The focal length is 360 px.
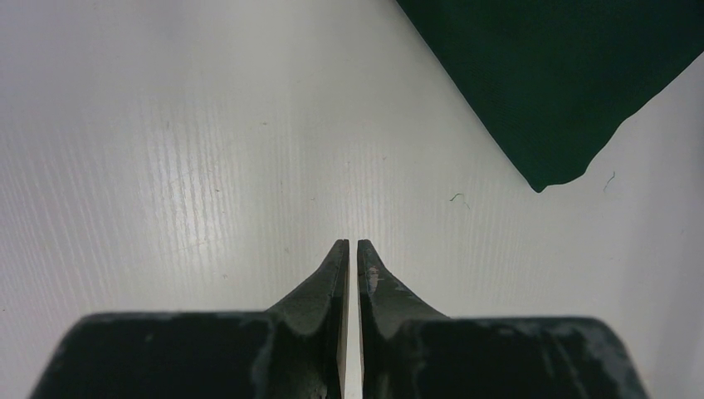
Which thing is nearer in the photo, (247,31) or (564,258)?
(247,31)

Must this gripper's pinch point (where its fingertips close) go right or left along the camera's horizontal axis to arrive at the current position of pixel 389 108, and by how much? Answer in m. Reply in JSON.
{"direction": "right", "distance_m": 0.022}

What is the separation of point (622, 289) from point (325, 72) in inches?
12.62

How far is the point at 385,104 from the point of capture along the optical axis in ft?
0.747

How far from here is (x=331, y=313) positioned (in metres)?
0.076

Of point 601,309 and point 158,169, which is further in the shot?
point 601,309

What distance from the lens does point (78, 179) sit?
20.0cm

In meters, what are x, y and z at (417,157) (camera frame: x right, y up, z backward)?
(0.040, 0.029, -0.242)

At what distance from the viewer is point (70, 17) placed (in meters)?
0.180

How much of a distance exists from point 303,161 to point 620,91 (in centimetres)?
22.2

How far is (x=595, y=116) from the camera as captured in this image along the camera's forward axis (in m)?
0.247

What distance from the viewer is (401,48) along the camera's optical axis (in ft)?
0.723

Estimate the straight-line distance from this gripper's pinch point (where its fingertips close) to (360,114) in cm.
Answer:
10.6

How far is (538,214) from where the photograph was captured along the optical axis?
278mm

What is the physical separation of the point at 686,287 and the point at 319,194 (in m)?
0.365

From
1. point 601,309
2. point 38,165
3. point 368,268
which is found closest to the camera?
point 368,268

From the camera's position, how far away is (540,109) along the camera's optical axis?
236 millimetres

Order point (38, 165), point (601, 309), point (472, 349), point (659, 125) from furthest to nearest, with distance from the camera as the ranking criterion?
point (601, 309) → point (659, 125) → point (38, 165) → point (472, 349)

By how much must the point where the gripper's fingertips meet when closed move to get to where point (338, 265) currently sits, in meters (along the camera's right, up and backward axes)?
(-0.004, -0.001, 0.041)

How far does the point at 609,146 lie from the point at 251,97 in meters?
0.267

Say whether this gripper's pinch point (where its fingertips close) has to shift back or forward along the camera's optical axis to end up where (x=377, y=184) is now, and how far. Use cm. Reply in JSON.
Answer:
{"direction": "forward", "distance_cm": 9.2}

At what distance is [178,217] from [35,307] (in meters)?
0.100

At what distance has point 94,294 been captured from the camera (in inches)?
8.61

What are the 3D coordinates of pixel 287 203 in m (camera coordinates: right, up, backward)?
(-0.045, -0.002, -0.231)

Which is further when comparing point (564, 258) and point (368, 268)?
point (564, 258)

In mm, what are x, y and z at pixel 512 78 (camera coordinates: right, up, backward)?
(98, 78, -227)
